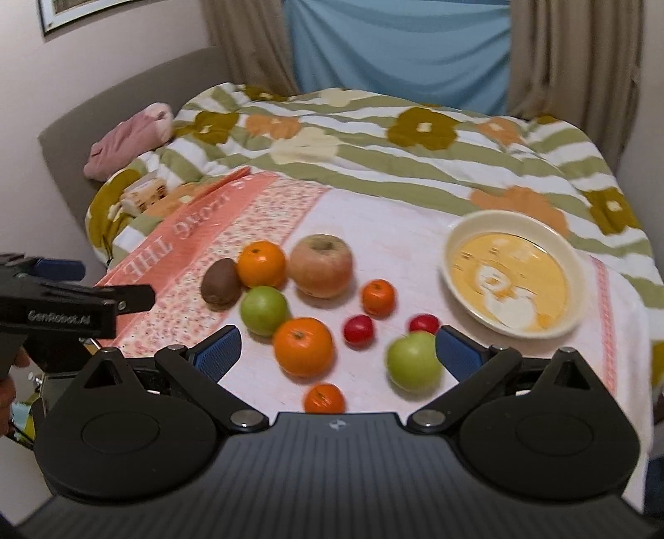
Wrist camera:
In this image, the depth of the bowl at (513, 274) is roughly 0.339 m.
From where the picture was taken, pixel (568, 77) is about 0.792 m away.
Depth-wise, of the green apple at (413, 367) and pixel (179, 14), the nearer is the green apple at (413, 367).
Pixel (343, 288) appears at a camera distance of 0.331 m.
